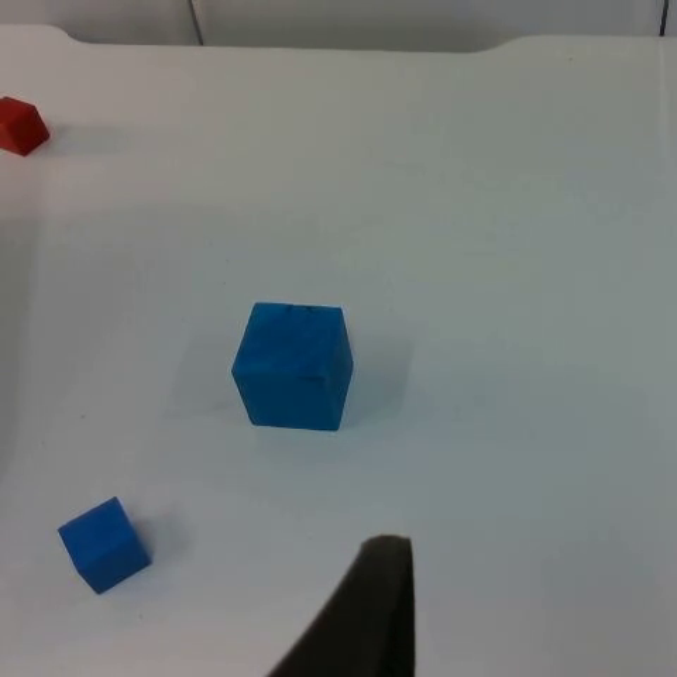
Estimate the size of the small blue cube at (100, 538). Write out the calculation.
Actual size: about 3.7 cm
Opposite edges: (85, 512), (123, 580)
Apparent size = sqrt((123 - 85)^2 + (580 - 512)^2) = 78 px
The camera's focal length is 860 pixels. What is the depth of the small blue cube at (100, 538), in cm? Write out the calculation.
Distance from the camera = focal length * actual size / apparent size = 860 * 3.7 / 78 = 40.8 cm
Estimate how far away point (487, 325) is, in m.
0.517
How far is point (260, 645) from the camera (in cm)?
39.6
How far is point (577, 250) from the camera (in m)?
0.556
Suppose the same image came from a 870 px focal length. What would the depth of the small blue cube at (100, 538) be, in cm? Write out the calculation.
Distance from the camera = focal length * actual size / apparent size = 870 * 3.7 / 78 = 41.3 cm
